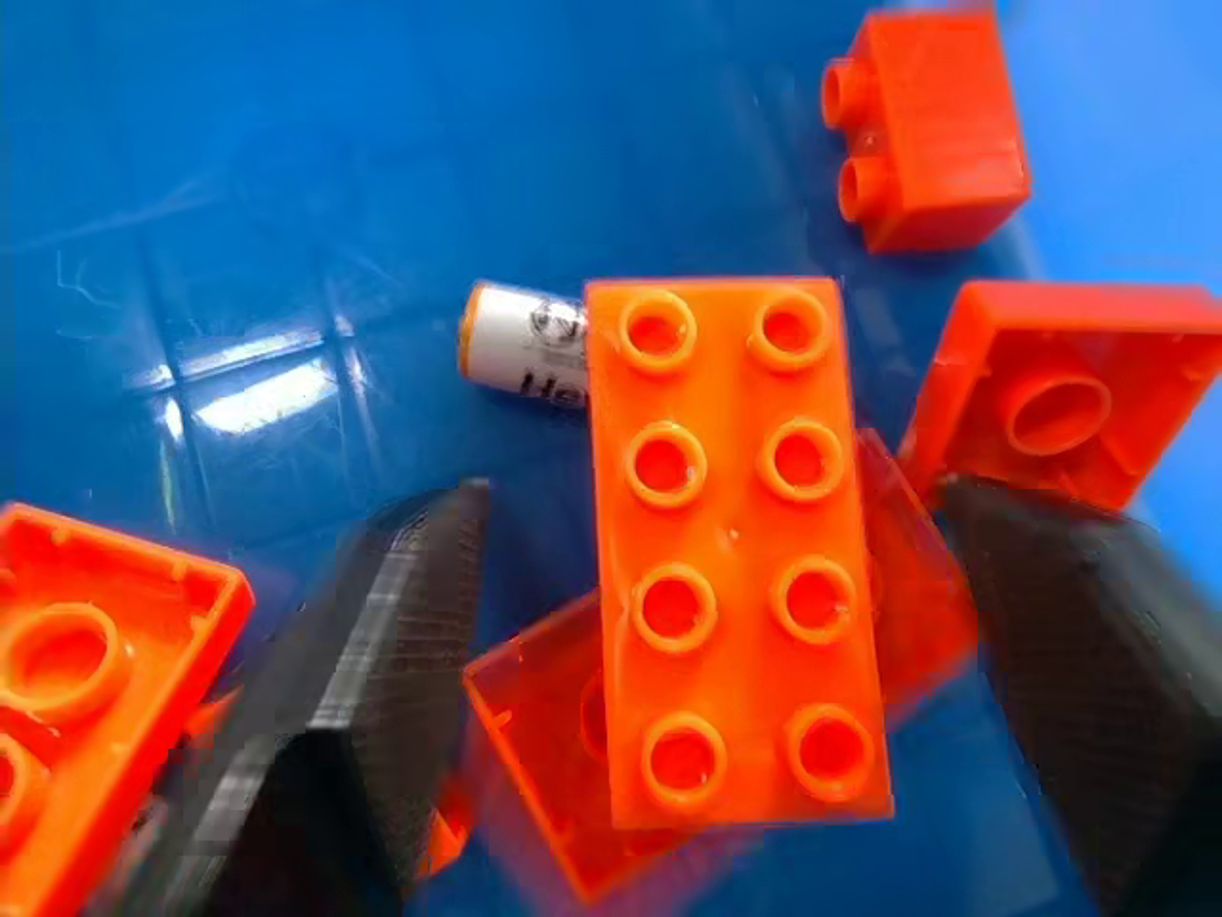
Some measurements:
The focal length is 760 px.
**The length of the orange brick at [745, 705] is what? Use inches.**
2.3

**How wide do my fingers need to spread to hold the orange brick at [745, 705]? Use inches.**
1.1

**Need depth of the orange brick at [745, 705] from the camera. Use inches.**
3.1

